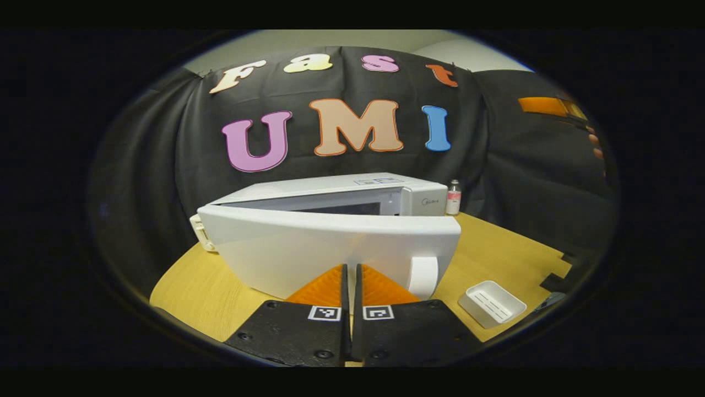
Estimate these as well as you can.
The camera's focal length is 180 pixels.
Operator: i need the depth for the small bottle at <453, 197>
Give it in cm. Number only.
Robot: 62
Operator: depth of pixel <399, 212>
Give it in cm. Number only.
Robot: 28
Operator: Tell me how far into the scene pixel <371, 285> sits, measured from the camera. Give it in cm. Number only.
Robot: 11
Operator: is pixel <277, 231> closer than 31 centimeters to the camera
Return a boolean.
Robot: true
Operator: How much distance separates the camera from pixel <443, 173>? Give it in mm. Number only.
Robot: 675
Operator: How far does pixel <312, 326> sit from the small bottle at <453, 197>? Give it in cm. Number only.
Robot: 71
